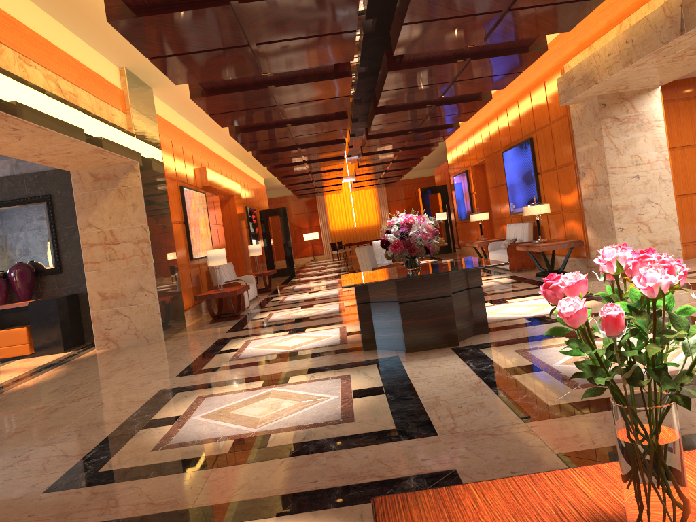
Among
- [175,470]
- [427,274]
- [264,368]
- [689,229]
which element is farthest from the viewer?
[689,229]

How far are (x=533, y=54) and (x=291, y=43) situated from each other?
363 centimetres

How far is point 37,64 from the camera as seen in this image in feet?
21.1

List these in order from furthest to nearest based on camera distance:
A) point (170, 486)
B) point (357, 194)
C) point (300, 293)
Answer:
1. point (357, 194)
2. point (300, 293)
3. point (170, 486)

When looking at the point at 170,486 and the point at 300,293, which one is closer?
the point at 170,486

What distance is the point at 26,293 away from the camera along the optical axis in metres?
9.81

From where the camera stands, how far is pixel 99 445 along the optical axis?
13.8 feet

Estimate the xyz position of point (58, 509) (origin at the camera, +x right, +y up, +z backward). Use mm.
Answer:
(-1525, -1437, -3176)

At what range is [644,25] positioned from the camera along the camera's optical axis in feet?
22.1

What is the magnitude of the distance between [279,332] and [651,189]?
19.1 feet

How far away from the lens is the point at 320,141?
42.6 ft

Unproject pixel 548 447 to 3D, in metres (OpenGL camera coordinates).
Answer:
(1.02, -1.08, -3.08)

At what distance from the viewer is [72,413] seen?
5.29 meters

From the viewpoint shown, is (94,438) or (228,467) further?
(94,438)

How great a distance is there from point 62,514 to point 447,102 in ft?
30.6

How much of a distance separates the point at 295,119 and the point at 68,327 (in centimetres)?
513

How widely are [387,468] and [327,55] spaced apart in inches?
198

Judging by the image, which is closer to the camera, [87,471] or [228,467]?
[228,467]

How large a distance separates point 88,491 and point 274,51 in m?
4.69

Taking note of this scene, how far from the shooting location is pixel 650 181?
8.92 m

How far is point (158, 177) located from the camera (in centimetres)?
1003

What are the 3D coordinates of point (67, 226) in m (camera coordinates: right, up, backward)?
(-4.71, 0.17, -10.12)

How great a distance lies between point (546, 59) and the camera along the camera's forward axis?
10599 mm
